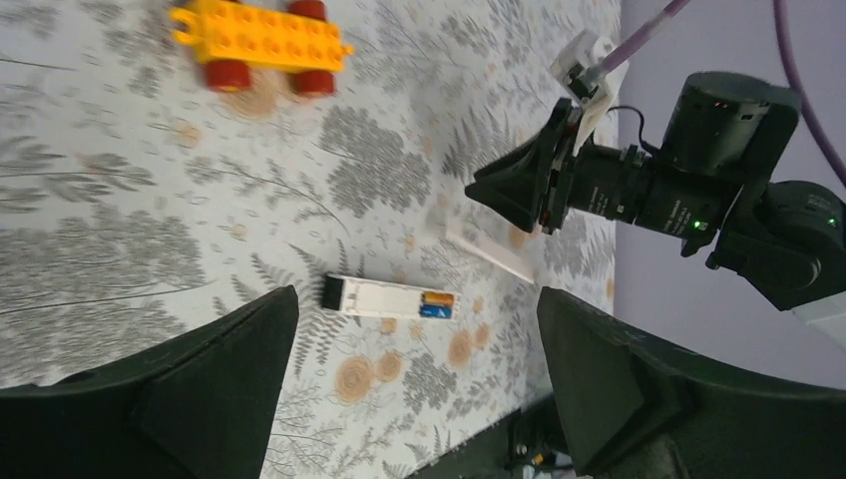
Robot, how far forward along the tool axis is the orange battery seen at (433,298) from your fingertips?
0.136 metres.
